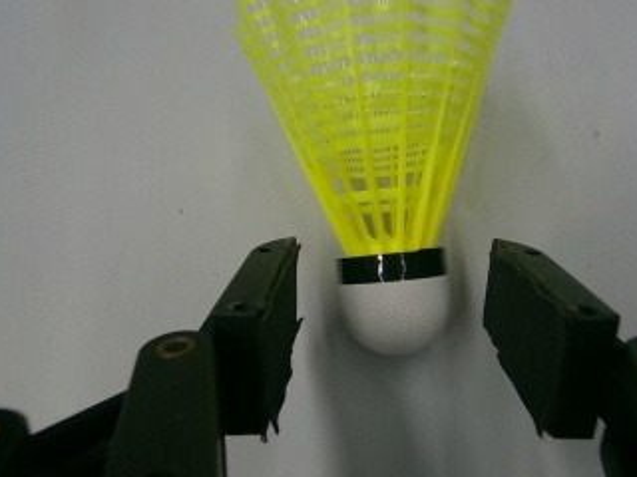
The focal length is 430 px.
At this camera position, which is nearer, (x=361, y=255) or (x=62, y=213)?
(x=361, y=255)

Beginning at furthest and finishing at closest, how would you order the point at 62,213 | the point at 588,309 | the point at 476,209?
the point at 62,213 > the point at 476,209 > the point at 588,309

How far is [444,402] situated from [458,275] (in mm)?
33

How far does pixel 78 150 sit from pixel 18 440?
0.119m

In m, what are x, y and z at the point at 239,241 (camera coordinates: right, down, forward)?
(-0.023, 0.001, 0.129)

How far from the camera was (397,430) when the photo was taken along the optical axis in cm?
10.7

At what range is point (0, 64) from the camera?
0.167 meters

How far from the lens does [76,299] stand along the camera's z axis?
0.132 metres

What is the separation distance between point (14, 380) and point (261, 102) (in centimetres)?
10.9

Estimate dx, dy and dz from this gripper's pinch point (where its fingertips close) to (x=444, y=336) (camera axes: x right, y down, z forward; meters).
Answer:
(0.016, 0.019, 0.000)

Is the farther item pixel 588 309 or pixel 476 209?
pixel 476 209

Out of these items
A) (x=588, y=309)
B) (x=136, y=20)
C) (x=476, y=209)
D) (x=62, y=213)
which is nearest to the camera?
(x=588, y=309)

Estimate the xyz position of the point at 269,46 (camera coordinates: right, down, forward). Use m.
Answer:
(-0.010, -0.040, 0.091)

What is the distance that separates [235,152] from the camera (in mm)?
139

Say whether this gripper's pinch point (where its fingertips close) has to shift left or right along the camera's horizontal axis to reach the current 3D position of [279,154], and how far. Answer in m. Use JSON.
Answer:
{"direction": "left", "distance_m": 0.029}

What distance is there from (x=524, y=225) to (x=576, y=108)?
0.042 m

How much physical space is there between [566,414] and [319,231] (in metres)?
0.078

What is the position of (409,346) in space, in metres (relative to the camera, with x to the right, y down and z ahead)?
(0.021, 0.025, 0.097)

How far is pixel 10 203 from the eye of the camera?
0.147 metres

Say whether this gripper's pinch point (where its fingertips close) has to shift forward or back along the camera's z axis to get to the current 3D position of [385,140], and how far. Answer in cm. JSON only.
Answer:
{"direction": "back", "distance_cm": 2.3}

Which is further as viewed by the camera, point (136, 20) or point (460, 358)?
point (136, 20)

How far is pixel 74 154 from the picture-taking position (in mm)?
149

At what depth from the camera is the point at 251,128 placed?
0.462ft

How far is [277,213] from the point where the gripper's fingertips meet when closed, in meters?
0.037

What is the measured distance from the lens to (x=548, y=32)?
0.134 meters

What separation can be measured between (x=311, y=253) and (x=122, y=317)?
0.188 ft

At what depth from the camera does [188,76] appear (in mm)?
152
